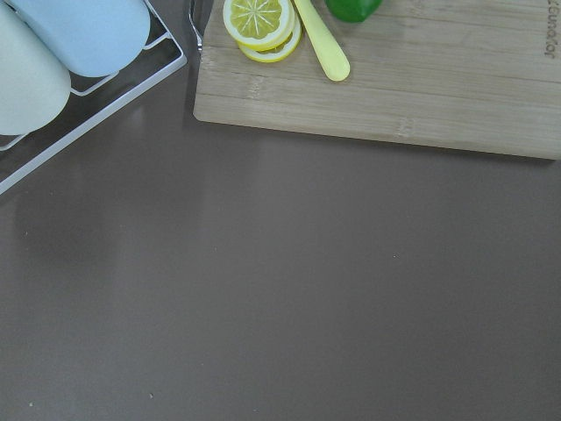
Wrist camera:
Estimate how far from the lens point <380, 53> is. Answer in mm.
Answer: The camera is 364 millimetres from point <380, 53>.
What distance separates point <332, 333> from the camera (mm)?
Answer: Roughly 363 millimetres from the viewpoint.
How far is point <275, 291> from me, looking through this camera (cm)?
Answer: I'd estimate 36.7 centimetres.
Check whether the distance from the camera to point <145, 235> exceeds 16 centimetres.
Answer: Yes.
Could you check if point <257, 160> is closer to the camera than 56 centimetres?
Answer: Yes.
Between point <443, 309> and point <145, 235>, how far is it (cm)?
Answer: About 27.7 centimetres.
